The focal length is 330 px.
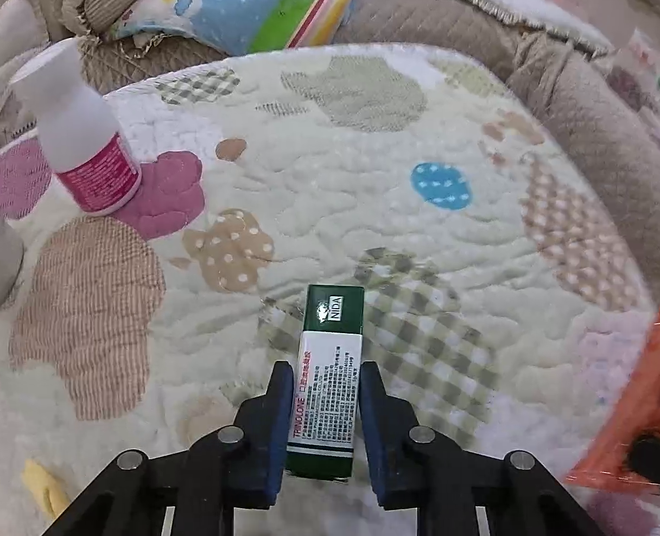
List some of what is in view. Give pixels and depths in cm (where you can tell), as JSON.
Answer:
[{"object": "green-and-white box", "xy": [329, 372], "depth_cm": 11.7}, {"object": "pink-labelled bottle", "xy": [82, 142], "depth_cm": 13.0}, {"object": "quilt", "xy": [383, 199], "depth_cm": 19.0}, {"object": "yellow scrap", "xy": [43, 487]}]

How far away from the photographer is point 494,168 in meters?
0.22

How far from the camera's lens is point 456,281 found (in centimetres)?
16.8

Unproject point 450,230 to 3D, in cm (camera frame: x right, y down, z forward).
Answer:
(6.9, -2.2, 18.4)

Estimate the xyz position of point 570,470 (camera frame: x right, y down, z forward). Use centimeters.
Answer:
(13.2, 10.6, 12.1)

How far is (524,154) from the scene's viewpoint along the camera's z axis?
0.757ft

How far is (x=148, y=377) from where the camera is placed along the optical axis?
13.2 centimetres

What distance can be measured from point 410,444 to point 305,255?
112mm

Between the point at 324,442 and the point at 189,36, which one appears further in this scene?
the point at 189,36

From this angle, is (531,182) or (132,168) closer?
(132,168)

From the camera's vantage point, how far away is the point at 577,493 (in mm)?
114

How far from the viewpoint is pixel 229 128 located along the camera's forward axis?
212 mm

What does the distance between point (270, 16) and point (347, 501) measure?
790mm

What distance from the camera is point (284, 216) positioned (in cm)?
17.9

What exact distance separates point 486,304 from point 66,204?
272 mm

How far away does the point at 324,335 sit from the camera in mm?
125

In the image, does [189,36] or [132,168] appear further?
[189,36]

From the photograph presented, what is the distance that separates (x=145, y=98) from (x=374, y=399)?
28.8 centimetres
